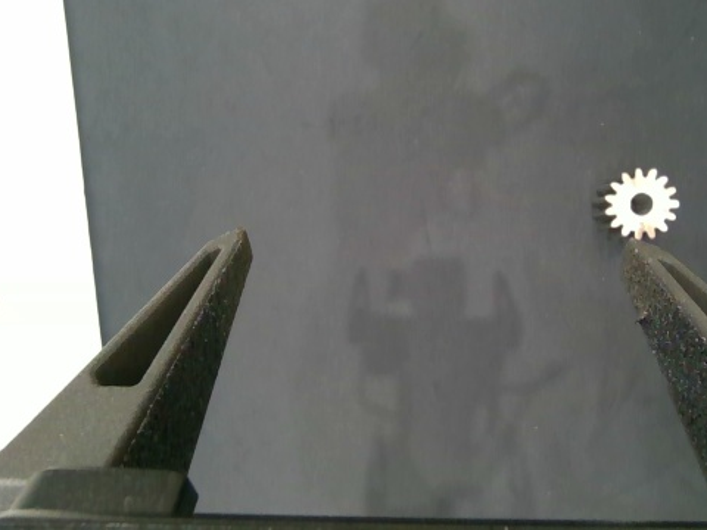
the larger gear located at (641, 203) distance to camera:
33.7 cm.
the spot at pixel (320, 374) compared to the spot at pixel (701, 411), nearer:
The spot at pixel (701, 411).
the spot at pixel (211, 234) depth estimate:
40.4 cm.
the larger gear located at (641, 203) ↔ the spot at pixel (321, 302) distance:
25.7 cm.
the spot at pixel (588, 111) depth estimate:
35.0 cm.
